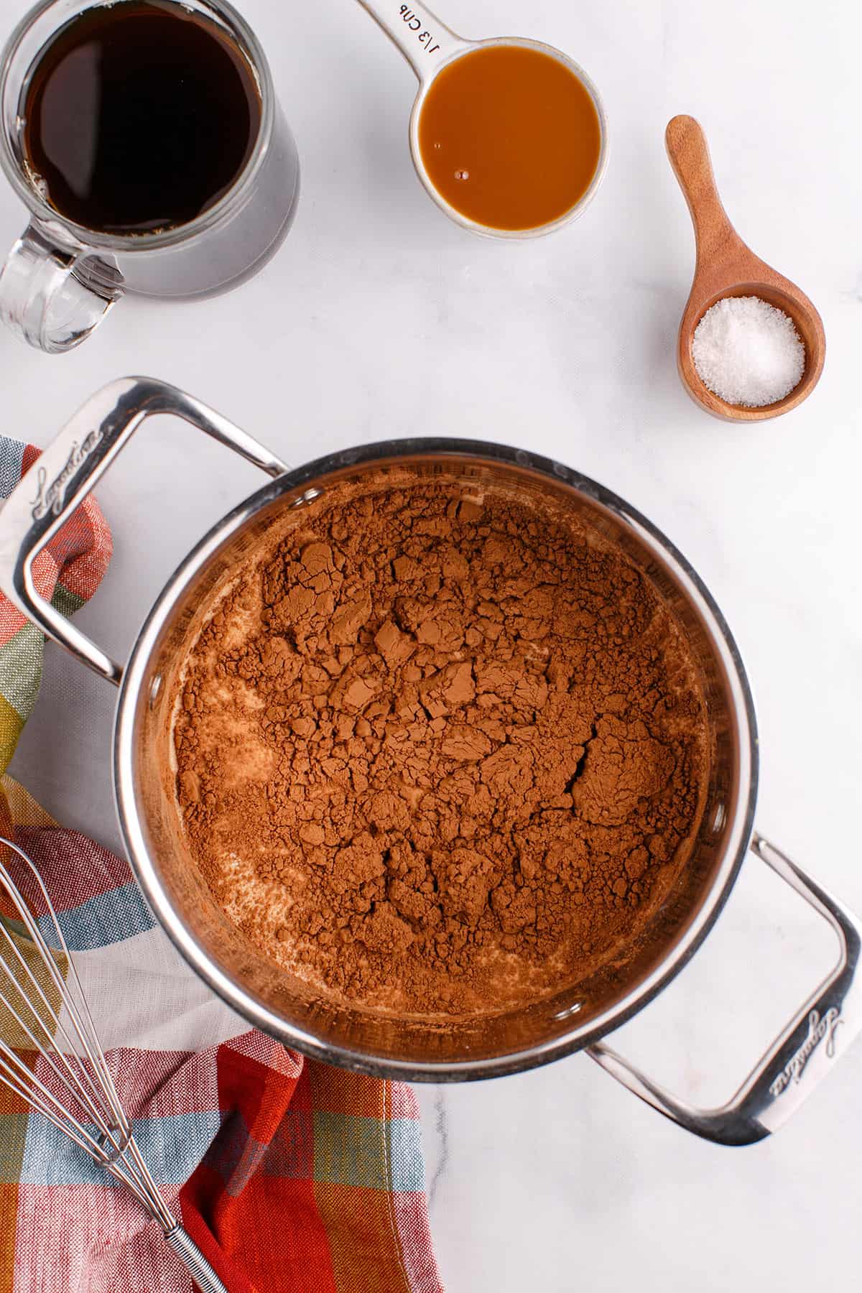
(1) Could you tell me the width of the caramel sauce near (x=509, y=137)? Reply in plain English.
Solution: The physical width of the caramel sauce near (x=509, y=137) comes out to 59 millimetres.
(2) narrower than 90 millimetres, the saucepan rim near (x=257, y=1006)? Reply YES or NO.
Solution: NO
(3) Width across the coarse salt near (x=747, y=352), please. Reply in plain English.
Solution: The physical width of the coarse salt near (x=747, y=352) comes out to 35 millimetres.
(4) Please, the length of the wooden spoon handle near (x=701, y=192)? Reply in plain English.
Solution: The maximum extent of the wooden spoon handle near (x=701, y=192) is roughly 50 millimetres.
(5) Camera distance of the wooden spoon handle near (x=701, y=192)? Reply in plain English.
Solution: In camera coordinates, the wooden spoon handle near (x=701, y=192) has a depth of 467 millimetres.
